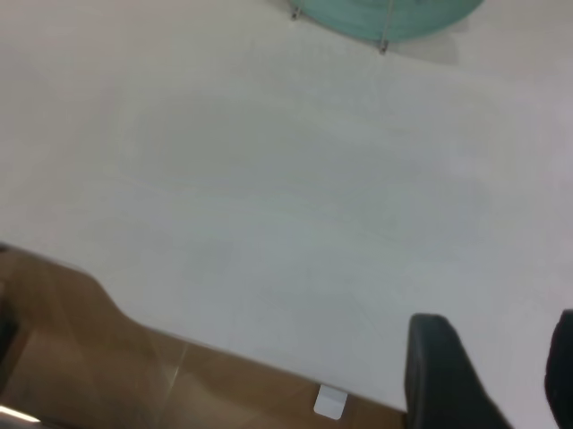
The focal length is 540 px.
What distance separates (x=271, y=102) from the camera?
0.462 m

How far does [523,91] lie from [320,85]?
0.595 feet

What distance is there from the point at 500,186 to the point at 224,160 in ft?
0.752

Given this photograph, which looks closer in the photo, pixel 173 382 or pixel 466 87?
pixel 466 87

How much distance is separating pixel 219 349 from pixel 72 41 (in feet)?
0.940

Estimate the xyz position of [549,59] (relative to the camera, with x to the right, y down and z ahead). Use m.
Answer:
(0.244, -0.146, 0.502)

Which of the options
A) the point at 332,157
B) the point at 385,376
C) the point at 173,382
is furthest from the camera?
the point at 173,382

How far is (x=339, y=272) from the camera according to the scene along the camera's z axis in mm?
420

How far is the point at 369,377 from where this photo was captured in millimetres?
396

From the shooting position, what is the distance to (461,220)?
443mm

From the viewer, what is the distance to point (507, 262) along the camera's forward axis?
1.427ft

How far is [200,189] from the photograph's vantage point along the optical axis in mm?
431

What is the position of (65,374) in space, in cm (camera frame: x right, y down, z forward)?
(-48.7, 35.3, 123.9)

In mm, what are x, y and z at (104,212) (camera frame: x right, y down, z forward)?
(-136, -5, 418)

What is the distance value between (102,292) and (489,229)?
12.02 inches

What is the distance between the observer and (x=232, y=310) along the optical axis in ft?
1.322

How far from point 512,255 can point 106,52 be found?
37.3 cm

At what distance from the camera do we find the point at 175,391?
1242 mm

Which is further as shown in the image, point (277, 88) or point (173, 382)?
point (173, 382)

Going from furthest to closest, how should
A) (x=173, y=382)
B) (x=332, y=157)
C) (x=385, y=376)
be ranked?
(x=173, y=382), (x=332, y=157), (x=385, y=376)

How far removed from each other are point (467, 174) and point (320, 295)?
0.536ft

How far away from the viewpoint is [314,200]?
0.437 meters

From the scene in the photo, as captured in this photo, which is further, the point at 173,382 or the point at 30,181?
the point at 173,382
